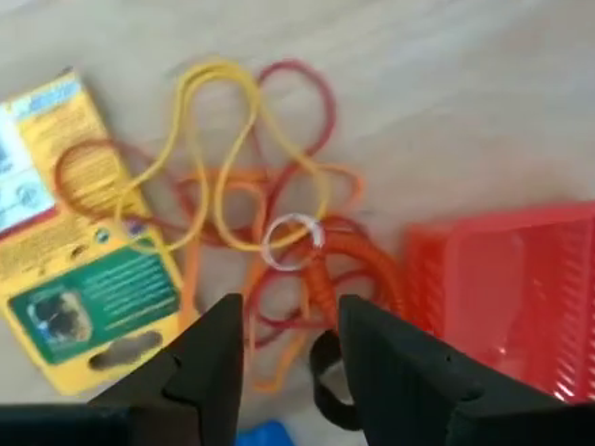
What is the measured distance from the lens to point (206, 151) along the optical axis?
17.2cm

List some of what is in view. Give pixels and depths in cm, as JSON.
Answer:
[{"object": "yellow packet", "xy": [38, 248], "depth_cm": 15.7}, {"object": "red tray", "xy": [575, 302], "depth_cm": 22.2}]

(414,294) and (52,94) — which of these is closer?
(52,94)

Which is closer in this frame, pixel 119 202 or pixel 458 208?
pixel 119 202

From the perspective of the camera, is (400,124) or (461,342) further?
(461,342)

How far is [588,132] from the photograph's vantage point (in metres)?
0.206

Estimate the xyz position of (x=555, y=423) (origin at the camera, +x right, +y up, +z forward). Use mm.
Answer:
(24, -19, 43)

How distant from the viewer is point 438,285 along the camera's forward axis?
17.1 centimetres

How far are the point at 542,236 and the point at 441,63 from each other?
0.305ft

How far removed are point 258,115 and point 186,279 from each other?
7.1 centimetres

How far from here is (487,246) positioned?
0.680 feet

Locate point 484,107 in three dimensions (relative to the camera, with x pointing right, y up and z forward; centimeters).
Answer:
(7.8, 4.8, 19.4)

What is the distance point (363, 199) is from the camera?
0.192 meters

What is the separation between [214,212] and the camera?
0.173m

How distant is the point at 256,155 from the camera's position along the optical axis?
17.7 cm

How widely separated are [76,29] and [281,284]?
128mm

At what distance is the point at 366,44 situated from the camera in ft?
0.584

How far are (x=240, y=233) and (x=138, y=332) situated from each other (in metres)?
0.059
